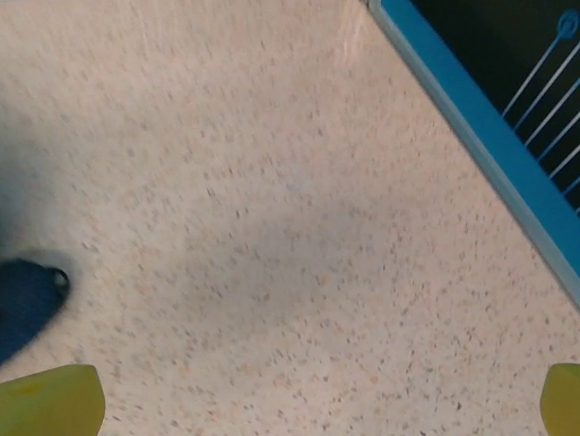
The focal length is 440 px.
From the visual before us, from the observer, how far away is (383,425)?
247mm

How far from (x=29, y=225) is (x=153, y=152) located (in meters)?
0.10

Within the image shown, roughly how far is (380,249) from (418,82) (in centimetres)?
19.0

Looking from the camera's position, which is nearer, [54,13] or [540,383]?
[540,383]

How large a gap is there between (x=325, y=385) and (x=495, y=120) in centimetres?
28.7

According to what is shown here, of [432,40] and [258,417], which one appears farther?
[432,40]

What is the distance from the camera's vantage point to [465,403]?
0.26 m

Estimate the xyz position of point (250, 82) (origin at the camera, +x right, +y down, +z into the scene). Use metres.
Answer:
(-0.033, -0.116, 0.382)

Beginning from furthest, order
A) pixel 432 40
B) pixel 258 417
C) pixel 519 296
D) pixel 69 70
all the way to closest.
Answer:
pixel 432 40 > pixel 69 70 > pixel 519 296 > pixel 258 417

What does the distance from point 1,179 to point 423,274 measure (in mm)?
294

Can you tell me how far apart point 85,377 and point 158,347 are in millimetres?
178

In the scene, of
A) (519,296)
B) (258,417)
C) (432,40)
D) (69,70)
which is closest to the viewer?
(258,417)

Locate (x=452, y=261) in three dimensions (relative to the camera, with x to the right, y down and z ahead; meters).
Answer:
(0.116, 0.031, 0.308)

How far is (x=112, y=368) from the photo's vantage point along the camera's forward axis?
0.824 feet

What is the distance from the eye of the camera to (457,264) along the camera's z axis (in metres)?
0.31

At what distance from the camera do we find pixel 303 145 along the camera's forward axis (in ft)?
1.15

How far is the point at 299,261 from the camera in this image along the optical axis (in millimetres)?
297

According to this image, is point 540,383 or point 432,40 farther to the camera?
point 432,40

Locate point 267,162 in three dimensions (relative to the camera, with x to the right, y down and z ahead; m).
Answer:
(-0.017, -0.042, 0.338)

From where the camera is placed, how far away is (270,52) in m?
0.41

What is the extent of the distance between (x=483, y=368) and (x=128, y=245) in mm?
239

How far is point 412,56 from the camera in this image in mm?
427

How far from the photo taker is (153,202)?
1.019ft
